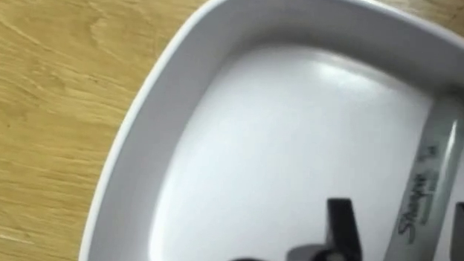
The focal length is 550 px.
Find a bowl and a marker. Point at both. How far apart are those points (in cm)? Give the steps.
Bowl: pixel (261, 148), depth ≈ 26.1 cm
Marker: pixel (421, 202), depth ≈ 24.7 cm
Offset in the image plane ≈ 7.8 cm
Depth offset = 26.1 - 24.7 = 1.4 cm
Distance = √(offset in the image plane² + depth offset²) = √(7.8² + 1.4²) = 7.9 cm
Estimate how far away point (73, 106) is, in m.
0.268
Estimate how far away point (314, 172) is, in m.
0.260
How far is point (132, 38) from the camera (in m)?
0.263
